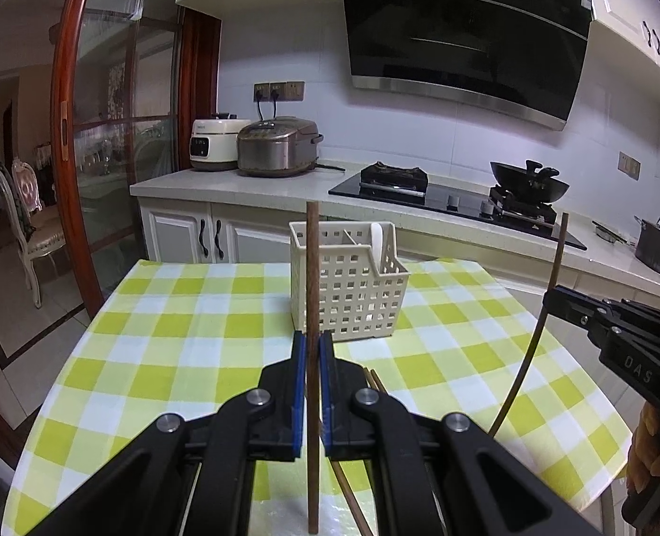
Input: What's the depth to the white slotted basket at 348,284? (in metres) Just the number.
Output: 0.356
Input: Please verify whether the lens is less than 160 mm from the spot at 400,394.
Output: No.
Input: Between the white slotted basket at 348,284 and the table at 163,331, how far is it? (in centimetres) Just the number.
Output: 27.9
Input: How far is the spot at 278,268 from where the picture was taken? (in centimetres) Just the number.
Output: 58.1
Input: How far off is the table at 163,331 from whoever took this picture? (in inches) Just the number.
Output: 14.8
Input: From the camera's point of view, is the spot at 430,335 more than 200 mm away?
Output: Yes.
